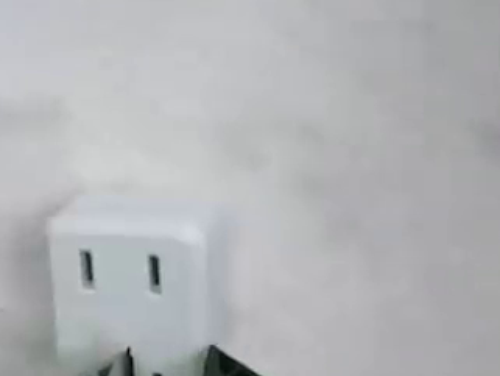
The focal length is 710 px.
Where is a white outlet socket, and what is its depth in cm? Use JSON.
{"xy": [136, 269], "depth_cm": 12.2}
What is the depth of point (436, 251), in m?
0.126
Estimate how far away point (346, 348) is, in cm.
13.3
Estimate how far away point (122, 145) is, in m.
0.121
